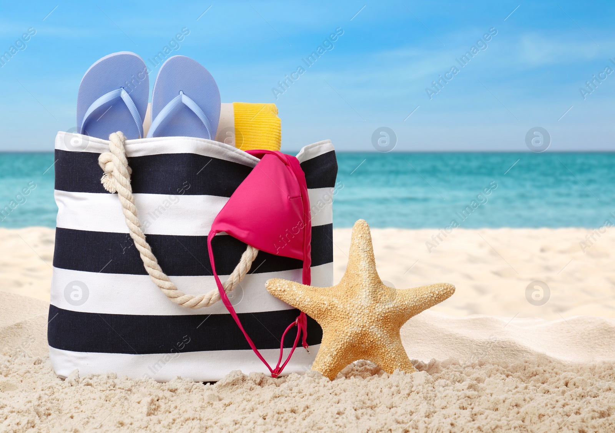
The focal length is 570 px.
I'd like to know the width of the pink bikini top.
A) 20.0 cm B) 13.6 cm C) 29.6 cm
B
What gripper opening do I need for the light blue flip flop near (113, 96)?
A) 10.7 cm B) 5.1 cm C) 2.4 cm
A
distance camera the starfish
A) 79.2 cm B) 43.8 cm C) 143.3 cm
A
